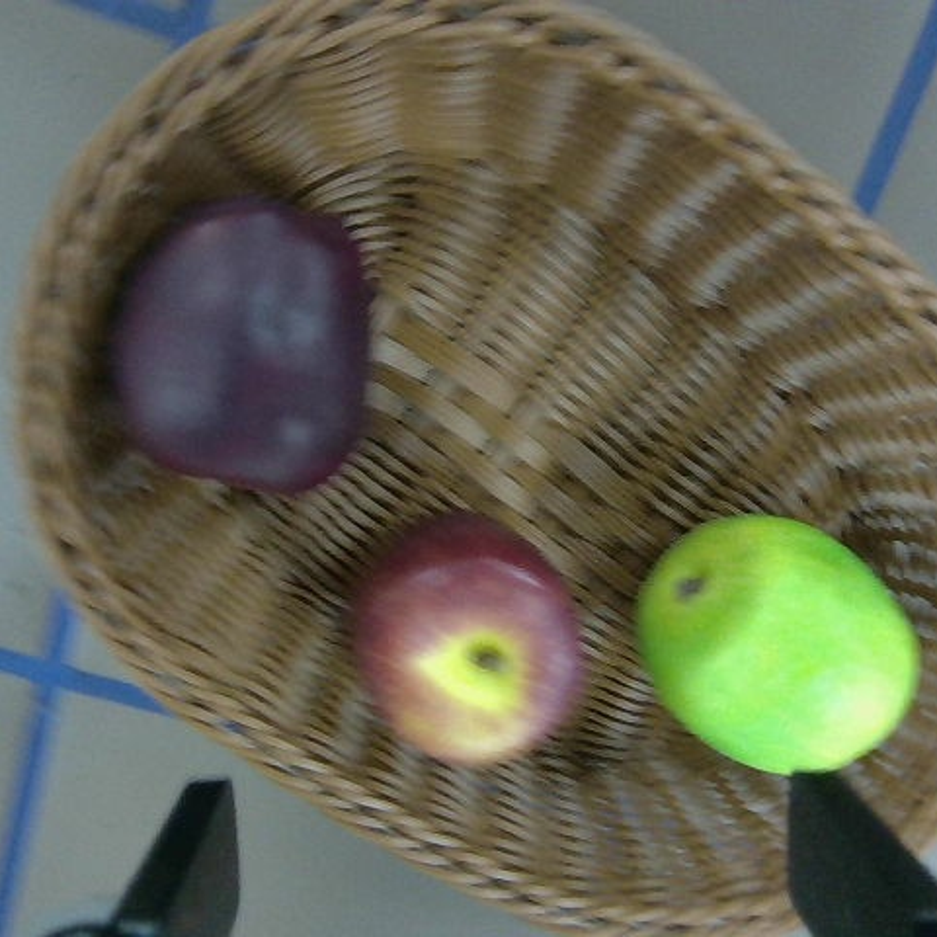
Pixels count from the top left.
From the fingertips, how far forward (along the gripper axis) is the apple at x=467, y=652 in inches?
4.7
Is the robot's tool lined up with the apple at x=467, y=652, allowing 1 inch of error? (yes/no)
yes
